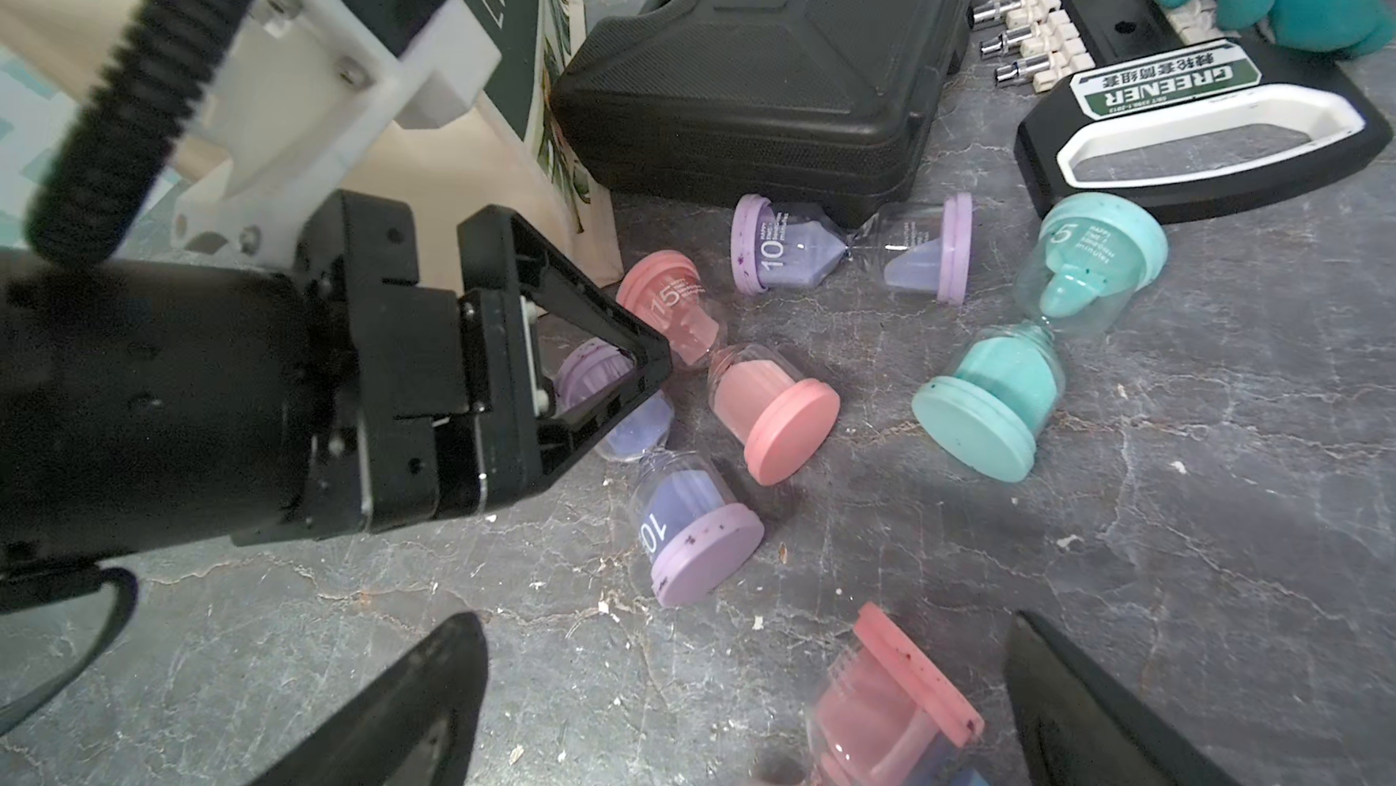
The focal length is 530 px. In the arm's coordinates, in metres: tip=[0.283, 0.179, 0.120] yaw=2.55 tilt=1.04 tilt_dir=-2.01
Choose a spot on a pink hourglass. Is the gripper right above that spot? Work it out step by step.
Pink hourglass: pixel (887, 706)
Where the gripper would land: (825, 681)
Gap right in the image ≈ 0.021 m
Gap up in the image ≈ -0.008 m
Image right, in the arm's axes = (cos(yaw), sin(yaw)) = (cos(2.55), sin(2.55)) = (-0.830, 0.558)
Image up, in the arm's axes = (-sin(yaw), cos(yaw)) = (-0.558, -0.830)
Move = gap right · image right + gap up · image up = 0.021 · (-0.830, 0.558) + (-0.008) · (-0.558, -0.830) = (-0.013, 0.018) m
Goal = tip + move = (0.283, 0.179) + (-0.013, 0.018) = (0.270, 0.197) m
Distance to move = √((-0.013)² + 0.018²) = 0.022 m
Lined up (within 0.02 m)? 0.022 ≥ 0.02, so no
